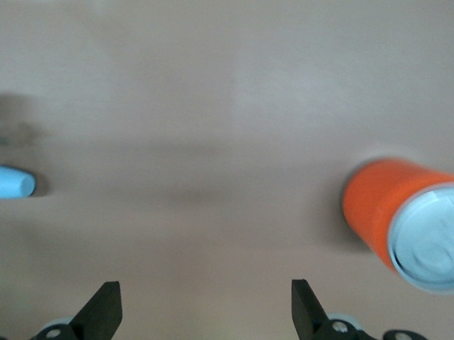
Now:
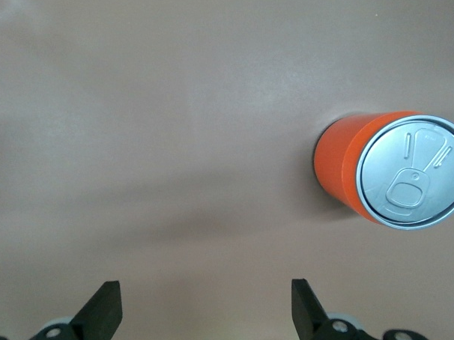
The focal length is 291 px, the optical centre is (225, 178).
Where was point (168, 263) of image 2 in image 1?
[179, 259]
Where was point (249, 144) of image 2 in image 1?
[283, 163]
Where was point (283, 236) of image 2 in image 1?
[296, 257]
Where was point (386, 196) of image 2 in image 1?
[413, 252]
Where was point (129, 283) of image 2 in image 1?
[138, 270]
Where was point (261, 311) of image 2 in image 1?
[258, 321]
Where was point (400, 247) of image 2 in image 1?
[406, 290]
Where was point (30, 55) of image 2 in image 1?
[85, 34]
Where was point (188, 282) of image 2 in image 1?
[195, 281]
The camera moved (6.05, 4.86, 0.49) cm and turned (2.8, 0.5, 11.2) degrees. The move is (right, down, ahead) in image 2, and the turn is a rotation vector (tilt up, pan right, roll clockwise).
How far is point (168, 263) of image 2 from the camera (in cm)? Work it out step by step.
In image 1: (179, 259)
Lens distortion: small
Without the rotation = (179, 259) rotated by (-2.8, -0.5, -11.2) degrees = (194, 282)
Disparity in x = 194 - 168 = 26 px
Pixels from centre = 194 - 225 = -31 px
Depth = (focal length × move right - pixels from centre × move ahead) / disparity = (291 × 6.05 - (-31) × 0.49) / 26 = (1760.55 - (-15.19)) / 26 = 1775.74 / 26 = 68.3 cm
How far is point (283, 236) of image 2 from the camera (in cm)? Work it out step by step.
In image 1: (296, 257)
Lens distortion: small
Without the rotation = (296, 257) rotated by (-2.8, -0.5, -11.2) degrees = (310, 257)
Disparity in x = 310 - 283 = 27 px
Pixels from centre = 310 - 225 = 85 px
Depth = (focal length × move right - pixels from centre × move ahead) / disparity = (291 × 6.05 - 85 × 0.49) / 27 = (1760.55 - 41.65) / 27 = 1718.9 / 27 = 63.7 cm
